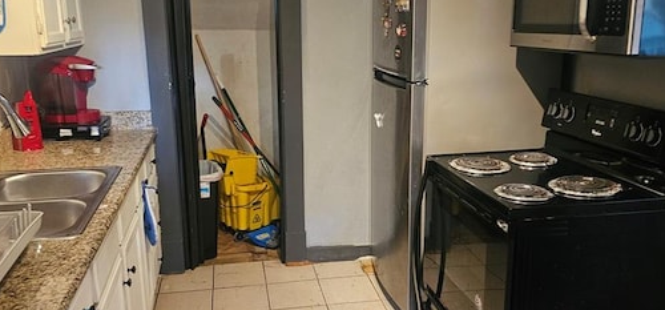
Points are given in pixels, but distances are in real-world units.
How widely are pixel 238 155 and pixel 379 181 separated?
1164mm

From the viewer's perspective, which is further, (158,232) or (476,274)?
(158,232)

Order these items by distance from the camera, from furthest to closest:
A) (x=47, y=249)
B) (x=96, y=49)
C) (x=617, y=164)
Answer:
(x=96, y=49) > (x=617, y=164) > (x=47, y=249)

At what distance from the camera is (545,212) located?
5.49 ft

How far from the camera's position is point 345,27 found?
3.09m

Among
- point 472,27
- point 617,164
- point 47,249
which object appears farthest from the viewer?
point 472,27

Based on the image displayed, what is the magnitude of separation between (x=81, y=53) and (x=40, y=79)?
0.23 metres

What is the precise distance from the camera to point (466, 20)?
7.73ft

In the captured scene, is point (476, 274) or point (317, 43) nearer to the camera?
point (476, 274)

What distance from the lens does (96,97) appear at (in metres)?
2.98

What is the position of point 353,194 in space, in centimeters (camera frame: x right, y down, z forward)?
(12, 23, 334)

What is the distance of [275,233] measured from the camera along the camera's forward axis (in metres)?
3.68

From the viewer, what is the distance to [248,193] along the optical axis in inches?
143

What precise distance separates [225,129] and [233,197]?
29.8 inches

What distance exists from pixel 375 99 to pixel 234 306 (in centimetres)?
125

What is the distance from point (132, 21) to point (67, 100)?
1.64 feet

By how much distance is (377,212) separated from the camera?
3.08 m

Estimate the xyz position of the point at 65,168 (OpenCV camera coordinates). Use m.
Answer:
(-1.04, 0.05, 2.29)

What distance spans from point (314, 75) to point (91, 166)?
1275 mm

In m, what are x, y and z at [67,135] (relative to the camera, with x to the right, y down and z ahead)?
(-1.24, -0.09, 2.74)

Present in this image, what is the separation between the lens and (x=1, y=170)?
2214mm

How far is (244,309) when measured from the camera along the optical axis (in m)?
2.91

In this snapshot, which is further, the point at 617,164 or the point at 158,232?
the point at 158,232
